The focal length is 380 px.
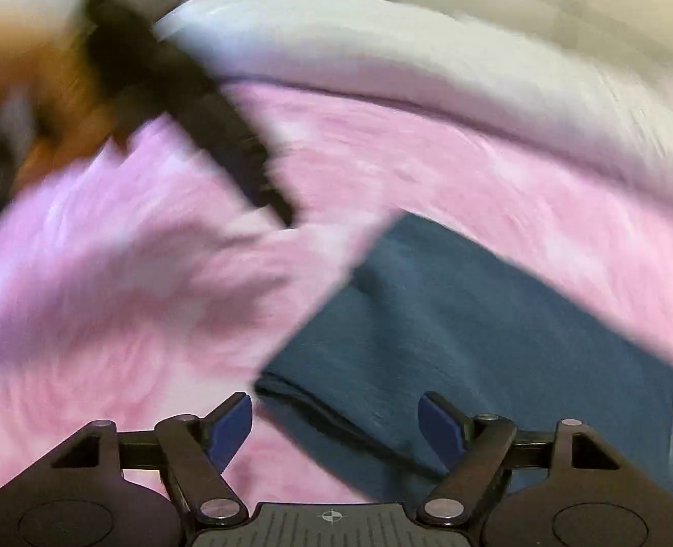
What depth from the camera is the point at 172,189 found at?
0.923 ft

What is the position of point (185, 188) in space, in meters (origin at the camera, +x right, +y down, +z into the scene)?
(-0.120, -0.070, 0.283)

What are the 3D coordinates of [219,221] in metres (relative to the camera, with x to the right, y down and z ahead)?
(-0.082, -0.037, 0.257)

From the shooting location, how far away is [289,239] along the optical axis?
0.816 feet

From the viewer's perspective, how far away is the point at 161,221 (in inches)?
10.02

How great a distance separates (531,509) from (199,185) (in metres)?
0.297

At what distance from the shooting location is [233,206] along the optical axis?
269 millimetres

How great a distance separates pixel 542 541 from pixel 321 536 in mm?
35

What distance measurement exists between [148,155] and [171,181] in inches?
2.46

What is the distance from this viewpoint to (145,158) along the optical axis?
315 mm

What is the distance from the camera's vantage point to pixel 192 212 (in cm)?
26.2

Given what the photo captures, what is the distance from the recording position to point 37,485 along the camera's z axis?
0.154 ft

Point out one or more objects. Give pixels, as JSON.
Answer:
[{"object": "folded blue garment", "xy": [460, 341]}]

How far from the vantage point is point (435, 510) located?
0.178 ft

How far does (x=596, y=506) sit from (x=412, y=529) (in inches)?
1.38
